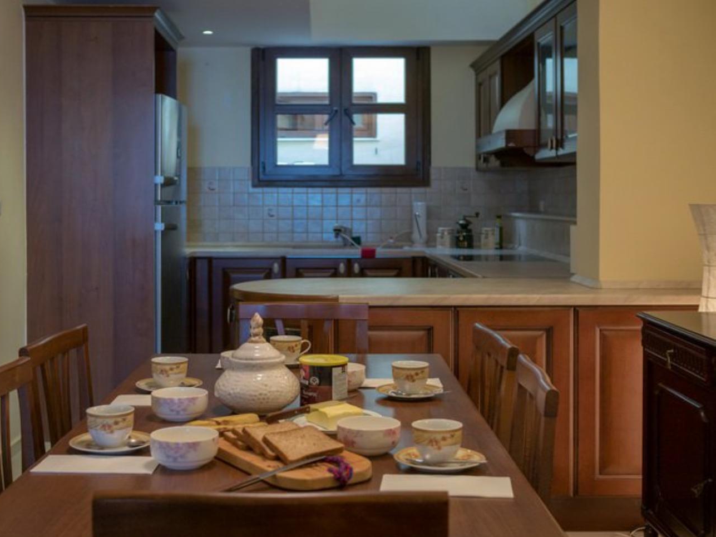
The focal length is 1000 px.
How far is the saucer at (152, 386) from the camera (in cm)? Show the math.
Edge pixels: (134, 385), (202, 384)
Real size ~ 16.4 cm
Size in pixels = sqrt((202 - 134)**2 + (385 - 384)**2) = 68 px
Distance from the camera = focal length * real size / size in pixels = 1000 * 16.4 / 68 = 241.2 cm
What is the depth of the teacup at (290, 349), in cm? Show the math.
Edge pixels: (270, 343), (311, 343)
Real size ~ 10.6 cm
Size in pixels = 311 - 270 = 41 px
Distance from the camera = focal length * real size / size in pixels = 1000 * 10.6 / 41 = 258.5 cm
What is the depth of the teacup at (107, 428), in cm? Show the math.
Edge pixels: (86, 425), (134, 425)
Real size ~ 8.6 cm
Size in pixels = 134 - 86 = 48 px
Distance from the camera = focal length * real size / size in pixels = 1000 * 8.6 / 48 = 179.2 cm
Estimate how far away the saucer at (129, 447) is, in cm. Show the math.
Edge pixels: (68, 444), (149, 442)
Real size ~ 15.0 cm
Size in pixels = sqrt((149 - 68)**2 + (444 - 442)**2) = 81 px
Distance from the camera = focal length * real size / size in pixels = 1000 * 15.0 / 81 = 185.2 cm
